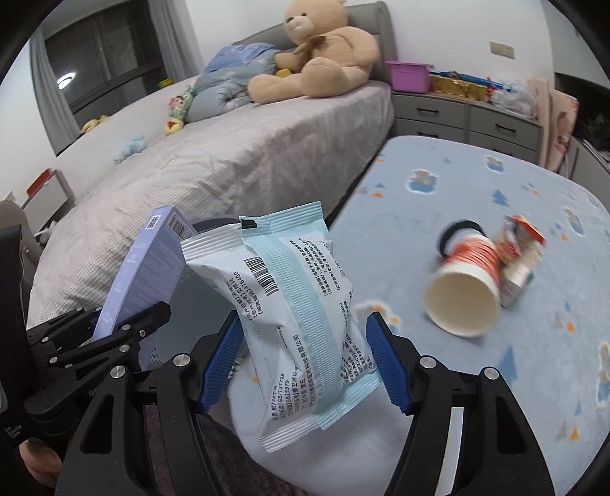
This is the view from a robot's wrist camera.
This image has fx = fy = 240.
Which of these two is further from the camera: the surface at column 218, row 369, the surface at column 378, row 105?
the surface at column 378, row 105
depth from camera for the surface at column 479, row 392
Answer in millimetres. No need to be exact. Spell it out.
fifty-four millimetres
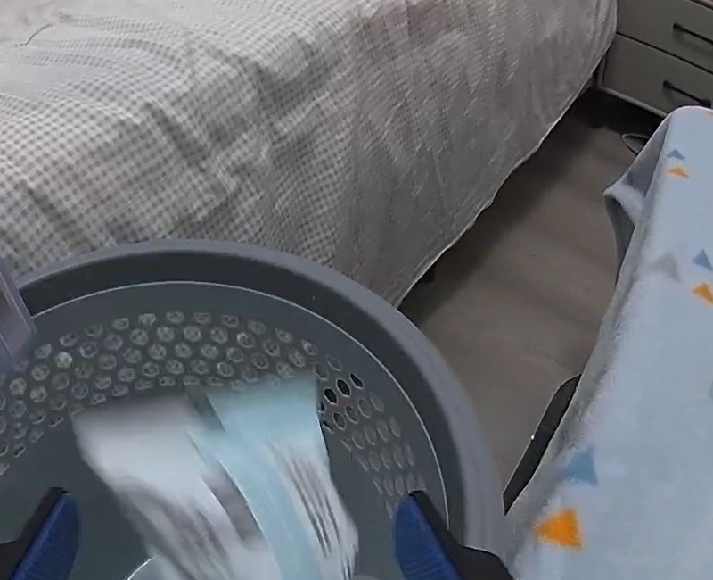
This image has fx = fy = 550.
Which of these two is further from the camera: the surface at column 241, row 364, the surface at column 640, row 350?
the surface at column 241, row 364
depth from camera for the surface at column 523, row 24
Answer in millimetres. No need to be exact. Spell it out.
seven hundred one millimetres
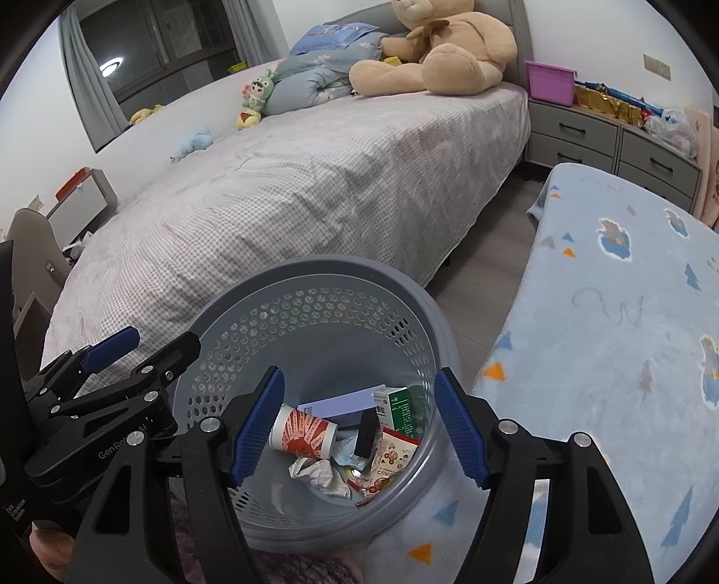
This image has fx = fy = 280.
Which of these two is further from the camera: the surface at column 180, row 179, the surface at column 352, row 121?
the surface at column 180, row 179
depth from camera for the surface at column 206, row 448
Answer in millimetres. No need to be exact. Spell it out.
sixty-two millimetres
